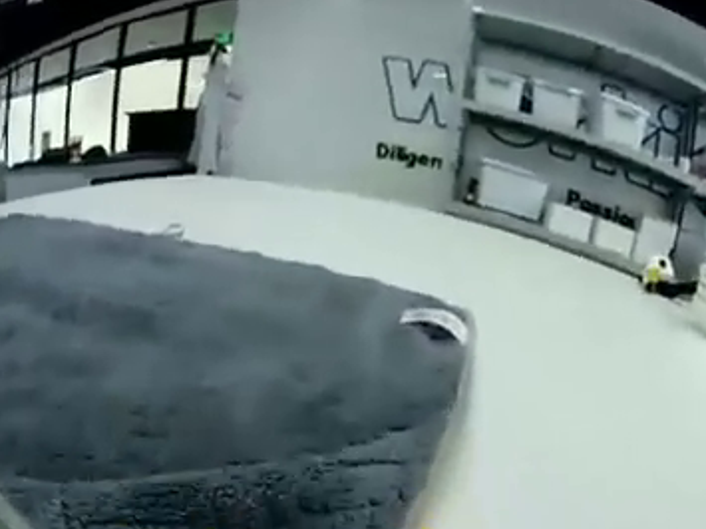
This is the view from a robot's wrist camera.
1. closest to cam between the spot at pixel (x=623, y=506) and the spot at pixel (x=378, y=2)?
the spot at pixel (x=623, y=506)
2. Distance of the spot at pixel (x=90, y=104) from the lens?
4161 millimeters
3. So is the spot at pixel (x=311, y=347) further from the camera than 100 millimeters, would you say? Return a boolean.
true
